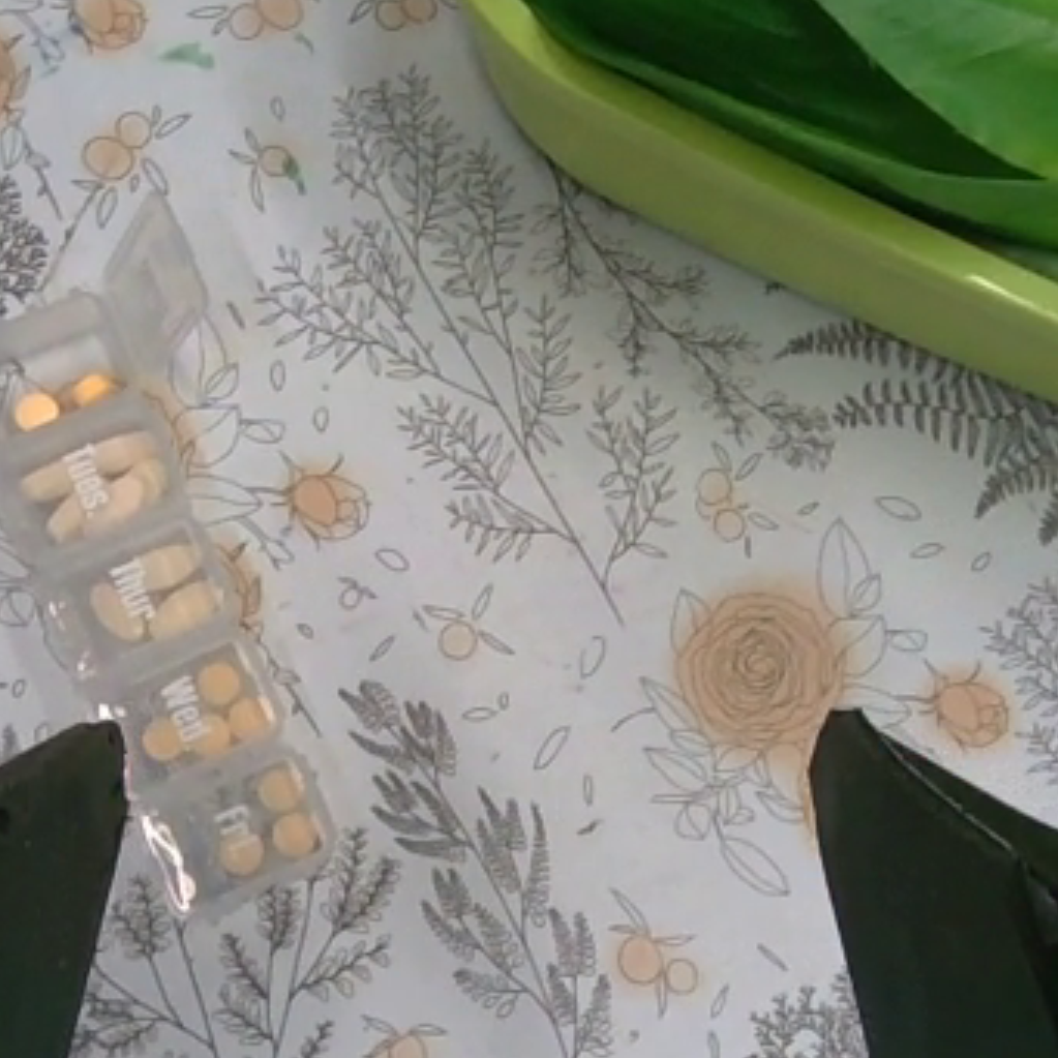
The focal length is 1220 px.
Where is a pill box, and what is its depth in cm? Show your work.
Location: (91, 473)
Edges: (64, 417), (104, 538)
Span in the image = √((104 - 64)² + (538 - 417)²) = 127 px
Physical span ≈ 3.0 cm
Distance = focal length × physical span / span in the image = 1220 × 3.0 / 127 = 28.8 cm
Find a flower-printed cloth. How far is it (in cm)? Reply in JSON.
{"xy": [581, 510], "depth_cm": 30.9}
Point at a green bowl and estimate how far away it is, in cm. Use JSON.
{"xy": [637, 147], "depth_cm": 25.1}
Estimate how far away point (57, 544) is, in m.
0.271
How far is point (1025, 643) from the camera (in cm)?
31.7
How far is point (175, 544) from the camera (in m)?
0.273
